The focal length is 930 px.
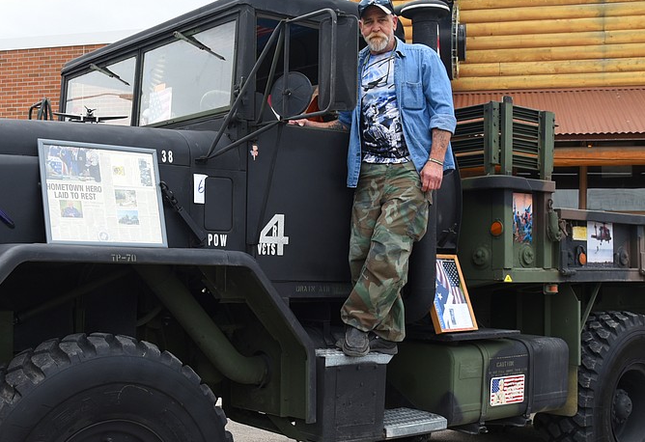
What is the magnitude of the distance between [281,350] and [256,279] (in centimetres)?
54

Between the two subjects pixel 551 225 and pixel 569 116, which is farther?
pixel 569 116

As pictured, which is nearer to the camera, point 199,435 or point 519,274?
point 199,435

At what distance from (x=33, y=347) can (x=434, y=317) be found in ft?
7.08

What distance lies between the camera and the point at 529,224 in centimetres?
556

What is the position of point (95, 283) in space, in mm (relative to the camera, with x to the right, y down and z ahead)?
(-950, 259, 3837)

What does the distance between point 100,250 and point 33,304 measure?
61 centimetres

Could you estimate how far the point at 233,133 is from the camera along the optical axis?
4272mm

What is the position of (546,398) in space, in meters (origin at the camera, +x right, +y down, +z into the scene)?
(1.33, 1.05, 5.54)

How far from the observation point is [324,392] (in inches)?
165

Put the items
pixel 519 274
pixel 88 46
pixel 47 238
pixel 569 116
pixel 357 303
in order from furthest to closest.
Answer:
1. pixel 88 46
2. pixel 569 116
3. pixel 519 274
4. pixel 357 303
5. pixel 47 238

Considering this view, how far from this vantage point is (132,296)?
408 centimetres

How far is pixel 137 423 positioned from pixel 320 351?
1.06 metres

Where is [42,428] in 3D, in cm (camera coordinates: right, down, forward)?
(-101, 75, 327)

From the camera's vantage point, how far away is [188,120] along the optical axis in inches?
178

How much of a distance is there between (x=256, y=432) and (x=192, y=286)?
4422 millimetres

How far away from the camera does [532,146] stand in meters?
5.79

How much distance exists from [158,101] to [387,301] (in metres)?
1.54

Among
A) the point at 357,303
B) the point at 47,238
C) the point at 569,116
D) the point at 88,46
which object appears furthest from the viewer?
the point at 88,46

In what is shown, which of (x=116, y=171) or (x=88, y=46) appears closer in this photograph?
(x=116, y=171)

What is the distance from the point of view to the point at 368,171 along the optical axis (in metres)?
4.68

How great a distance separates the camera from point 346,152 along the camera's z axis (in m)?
4.77

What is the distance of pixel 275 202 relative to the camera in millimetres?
4416
